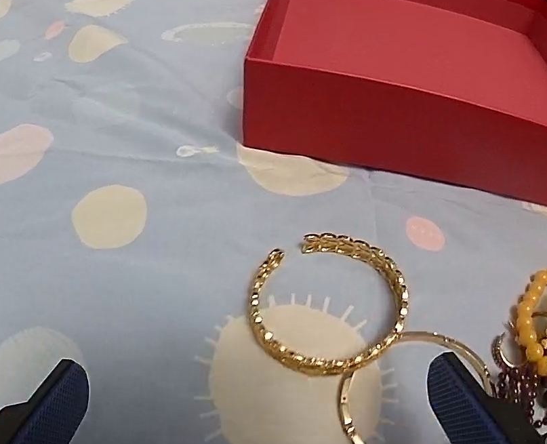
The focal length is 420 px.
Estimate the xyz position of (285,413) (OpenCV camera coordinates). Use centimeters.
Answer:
(0.4, 6.4, 12.9)

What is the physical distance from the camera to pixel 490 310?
15.5 centimetres

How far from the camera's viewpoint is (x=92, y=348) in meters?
0.136

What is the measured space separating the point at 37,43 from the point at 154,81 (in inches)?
5.03

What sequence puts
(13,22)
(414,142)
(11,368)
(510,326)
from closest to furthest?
(11,368) → (510,326) → (414,142) → (13,22)

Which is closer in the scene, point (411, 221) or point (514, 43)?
point (411, 221)

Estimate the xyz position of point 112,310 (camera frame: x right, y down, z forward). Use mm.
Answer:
(-60, 33, 146)

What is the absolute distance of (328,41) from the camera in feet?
0.886

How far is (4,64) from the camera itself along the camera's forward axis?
0.247 metres

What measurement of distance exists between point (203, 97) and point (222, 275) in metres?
0.110

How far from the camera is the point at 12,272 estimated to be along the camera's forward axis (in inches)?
5.94

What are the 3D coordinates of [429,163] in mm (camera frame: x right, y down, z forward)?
(73, -28, 186)

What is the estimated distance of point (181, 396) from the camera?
5.09 inches

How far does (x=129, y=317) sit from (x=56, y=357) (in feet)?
0.106

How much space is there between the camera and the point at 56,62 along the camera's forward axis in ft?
0.800

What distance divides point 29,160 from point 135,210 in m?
0.074

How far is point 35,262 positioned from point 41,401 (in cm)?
9.0

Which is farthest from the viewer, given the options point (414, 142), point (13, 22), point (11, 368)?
point (13, 22)

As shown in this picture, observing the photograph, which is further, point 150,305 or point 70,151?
point 70,151

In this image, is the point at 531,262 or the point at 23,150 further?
the point at 23,150

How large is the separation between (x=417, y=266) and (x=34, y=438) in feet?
0.491

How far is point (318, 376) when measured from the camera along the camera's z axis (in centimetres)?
13.7

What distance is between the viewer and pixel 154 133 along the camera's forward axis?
0.202 metres
